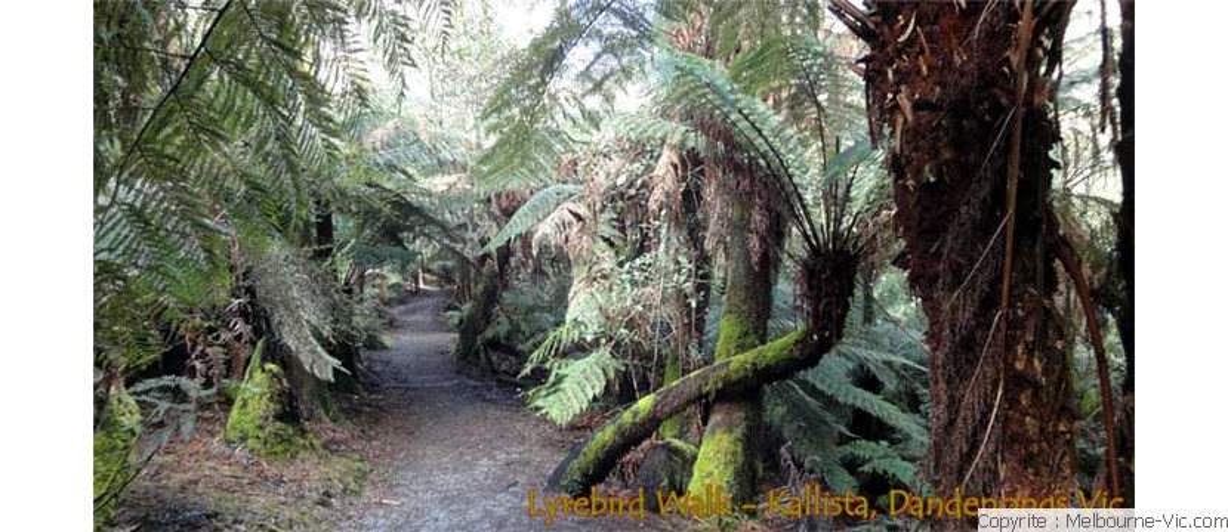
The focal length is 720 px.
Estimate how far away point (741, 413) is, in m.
4.484
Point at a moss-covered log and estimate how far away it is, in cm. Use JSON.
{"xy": [678, 398], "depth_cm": 454.9}
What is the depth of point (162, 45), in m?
1.807
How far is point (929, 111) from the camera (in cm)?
186.0
